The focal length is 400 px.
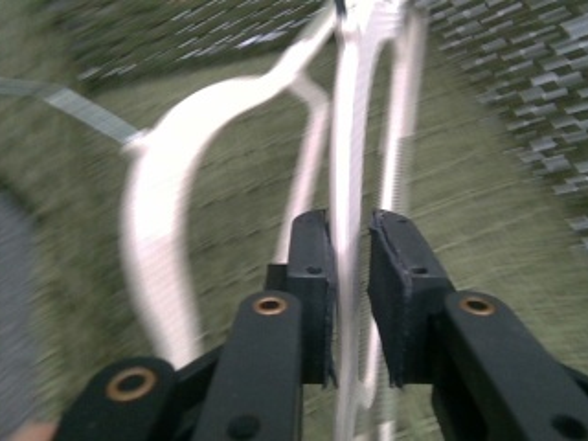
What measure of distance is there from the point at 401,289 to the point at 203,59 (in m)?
0.251

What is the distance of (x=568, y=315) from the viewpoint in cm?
20.0

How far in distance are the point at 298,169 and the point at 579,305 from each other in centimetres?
16.9

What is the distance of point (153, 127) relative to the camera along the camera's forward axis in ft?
0.828

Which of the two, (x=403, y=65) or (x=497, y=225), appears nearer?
(x=497, y=225)

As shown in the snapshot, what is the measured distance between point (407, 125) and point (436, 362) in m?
0.208

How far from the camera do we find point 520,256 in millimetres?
215

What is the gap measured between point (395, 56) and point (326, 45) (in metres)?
0.051

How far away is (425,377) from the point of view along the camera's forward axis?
2.94 inches

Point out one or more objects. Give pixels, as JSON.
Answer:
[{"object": "white hanger", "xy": [350, 166]}]

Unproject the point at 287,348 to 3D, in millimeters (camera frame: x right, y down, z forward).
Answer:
(-1, 19, 59)

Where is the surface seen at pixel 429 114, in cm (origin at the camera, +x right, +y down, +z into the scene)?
(8.9, -7.0, 25.9)

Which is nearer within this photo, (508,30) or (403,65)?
(508,30)

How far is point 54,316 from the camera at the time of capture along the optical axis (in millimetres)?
140

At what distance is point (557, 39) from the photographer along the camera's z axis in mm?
200

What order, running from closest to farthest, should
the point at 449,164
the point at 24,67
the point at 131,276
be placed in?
the point at 24,67 → the point at 131,276 → the point at 449,164

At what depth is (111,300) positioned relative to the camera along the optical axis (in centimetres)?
20.3

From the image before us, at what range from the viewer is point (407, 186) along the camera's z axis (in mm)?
235
